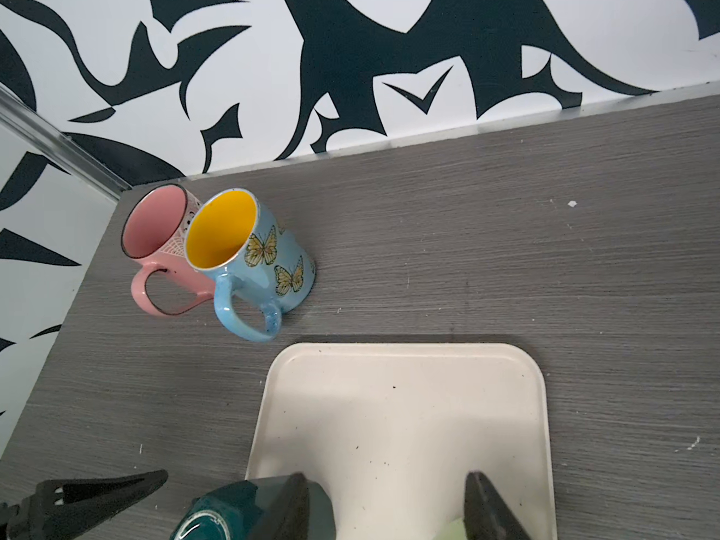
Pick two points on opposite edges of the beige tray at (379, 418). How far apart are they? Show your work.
Physical size ≈ 27.4 cm
Edges: (247, 473), (551, 473)
Size in pixels = 551 − 247 = 304 px
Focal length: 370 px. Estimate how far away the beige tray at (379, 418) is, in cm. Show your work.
Distance from the camera = focal length × physical size / size in pixels = 370 × 27.4 / 304 = 33.3 cm
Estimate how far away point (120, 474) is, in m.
0.414
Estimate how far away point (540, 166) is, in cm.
39.8
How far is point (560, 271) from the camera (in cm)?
34.4
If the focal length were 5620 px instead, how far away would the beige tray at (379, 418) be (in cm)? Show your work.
Distance from the camera = focal length × physical size / size in pixels = 5620 × 27.4 / 304 = 506.5 cm
